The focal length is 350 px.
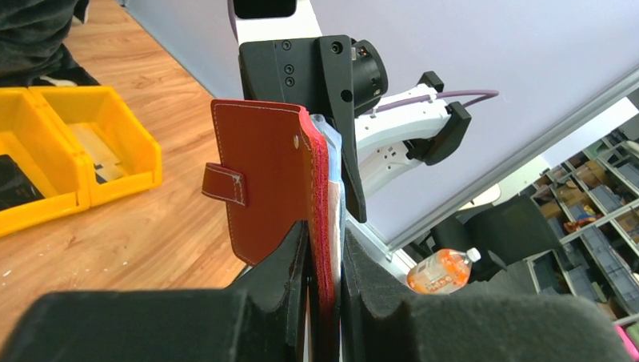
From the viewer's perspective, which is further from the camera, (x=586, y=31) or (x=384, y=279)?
(x=586, y=31)

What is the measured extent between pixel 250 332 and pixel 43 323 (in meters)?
0.020

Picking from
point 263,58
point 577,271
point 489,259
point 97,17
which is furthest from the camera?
point 577,271

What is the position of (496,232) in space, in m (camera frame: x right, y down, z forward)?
(1.352, 0.394, 2.593)

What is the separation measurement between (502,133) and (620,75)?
0.237m

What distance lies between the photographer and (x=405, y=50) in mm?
783

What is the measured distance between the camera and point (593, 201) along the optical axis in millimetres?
4527

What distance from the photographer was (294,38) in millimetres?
216

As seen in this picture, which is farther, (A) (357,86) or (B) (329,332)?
(A) (357,86)

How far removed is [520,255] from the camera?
93.33 inches

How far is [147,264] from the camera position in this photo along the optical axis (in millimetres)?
519

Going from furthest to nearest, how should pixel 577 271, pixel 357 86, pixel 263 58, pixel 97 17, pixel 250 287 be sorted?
pixel 577 271 > pixel 97 17 > pixel 357 86 > pixel 263 58 > pixel 250 287

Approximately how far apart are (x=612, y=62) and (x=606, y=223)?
493.8 cm

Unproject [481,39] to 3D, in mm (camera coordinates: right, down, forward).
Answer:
(346, -302, 726)

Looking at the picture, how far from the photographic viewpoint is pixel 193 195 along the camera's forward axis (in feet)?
2.153

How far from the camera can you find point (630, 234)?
4.113 meters

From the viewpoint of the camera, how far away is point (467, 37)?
0.732m

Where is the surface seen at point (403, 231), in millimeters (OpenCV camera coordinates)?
(240, 145, 978)

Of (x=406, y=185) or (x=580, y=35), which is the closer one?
(x=580, y=35)

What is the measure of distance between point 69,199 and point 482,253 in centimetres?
256.8

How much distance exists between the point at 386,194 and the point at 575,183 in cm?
529.3

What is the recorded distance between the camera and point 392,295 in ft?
0.237

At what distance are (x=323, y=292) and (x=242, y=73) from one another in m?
0.154
